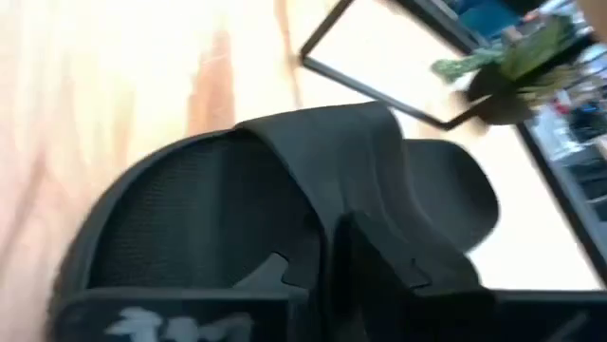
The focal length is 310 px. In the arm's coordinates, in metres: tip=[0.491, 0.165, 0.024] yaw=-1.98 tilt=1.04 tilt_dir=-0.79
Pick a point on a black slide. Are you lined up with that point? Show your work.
Black slide: pixel (237, 199)
Going straight down, the gripper lands at: (289, 250)
Offset right in the picture ≈ -0.032 m
Offset up in the picture ≈ 0.008 m
Picture right, in the arm's axes = (cos(yaw), sin(yaw)) = (cos(-1.98), sin(-1.98)) = (-0.398, -0.917)
Picture up, in the arm's axes = (-sin(yaw), cos(yaw)) = (0.917, -0.398)
Move = offset right · picture right + offset up · picture up = -0.032 · (-0.398, -0.917) + 0.008 · (0.917, -0.398) = (0.020, 0.026) m
Goal = tip + move = (0.491, 0.165) + (0.020, 0.026) = (0.511, 0.191) m
Length of the move = √(0.020² + 0.026²) = 0.033 m
Lined up (within 0.02 m)? 0.033 ≥ 0.02, so no
